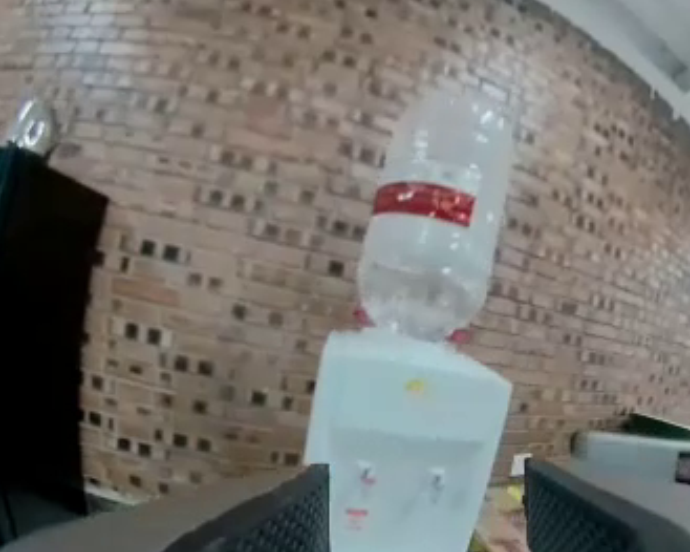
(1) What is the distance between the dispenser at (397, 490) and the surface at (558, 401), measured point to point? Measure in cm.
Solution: The vector from the dispenser at (397, 490) to the surface at (558, 401) has a length of 100.2 centimetres.
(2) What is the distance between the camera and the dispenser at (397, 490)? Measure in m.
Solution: The dispenser at (397, 490) has a depth from the camera of 0.436 metres.
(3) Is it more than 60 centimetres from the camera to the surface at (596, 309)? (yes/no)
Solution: yes
